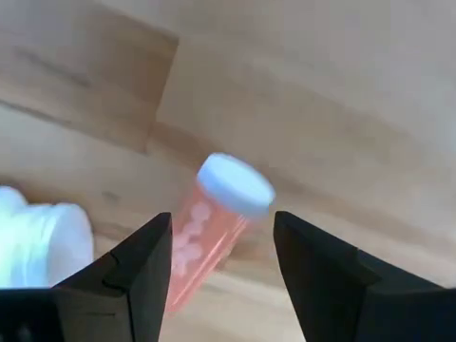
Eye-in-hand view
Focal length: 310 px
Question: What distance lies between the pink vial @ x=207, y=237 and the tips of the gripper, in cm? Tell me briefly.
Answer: The Euclidean distance from the gripper fingertips to the pink vial @ x=207, y=237 is 2.4 cm.

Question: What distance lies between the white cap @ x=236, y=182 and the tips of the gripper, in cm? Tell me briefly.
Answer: The Euclidean distance from the gripper fingertips to the white cap @ x=236, y=182 is 1.9 cm.

